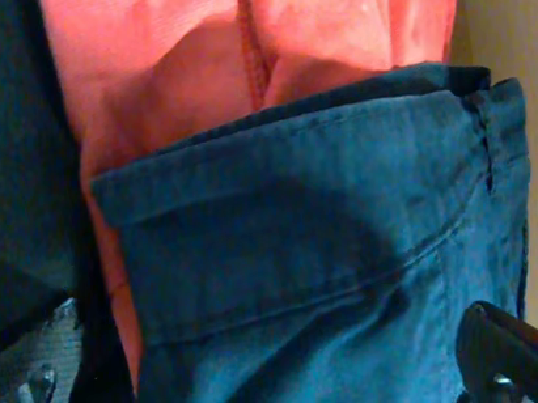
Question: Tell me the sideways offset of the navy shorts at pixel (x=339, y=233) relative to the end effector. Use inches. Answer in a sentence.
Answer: The lateral shift required before the jaws line up with the navy shorts at pixel (x=339, y=233) is 0.6 in to the right.

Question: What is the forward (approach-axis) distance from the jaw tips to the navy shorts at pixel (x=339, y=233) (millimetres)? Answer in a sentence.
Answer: In the pointing direction, the distance still to close between the jaws and the navy shorts at pixel (x=339, y=233) is 10 mm.

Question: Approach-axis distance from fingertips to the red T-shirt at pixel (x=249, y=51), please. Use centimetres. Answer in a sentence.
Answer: Along where the gripper points, the separation between its tips and the red T-shirt at pixel (x=249, y=51) is 4.0 cm.

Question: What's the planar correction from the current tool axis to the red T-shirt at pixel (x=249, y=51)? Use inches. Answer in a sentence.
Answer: In the tool frame, pointing the fingers straight at the red T-shirt at pixel (x=249, y=51) calls for a shift of 0.2 in to the left and 2.1 in up.

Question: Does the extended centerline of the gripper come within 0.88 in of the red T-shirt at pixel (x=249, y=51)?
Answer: no

